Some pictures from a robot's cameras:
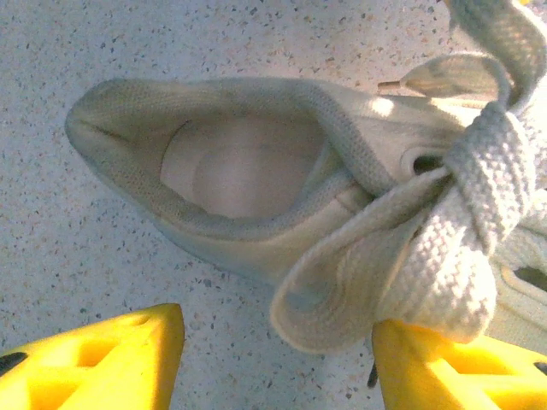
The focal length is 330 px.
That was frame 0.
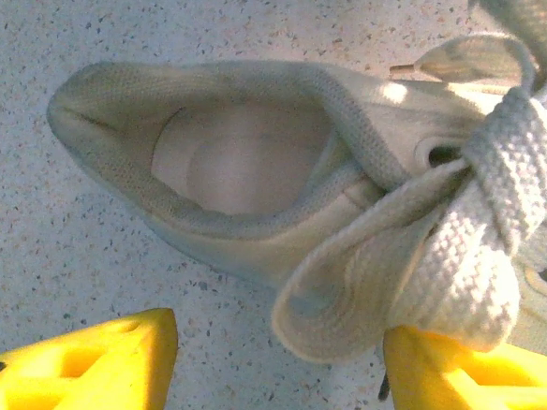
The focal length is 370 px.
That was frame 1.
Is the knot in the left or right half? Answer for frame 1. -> Right
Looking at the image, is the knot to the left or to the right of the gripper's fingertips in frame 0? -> Right
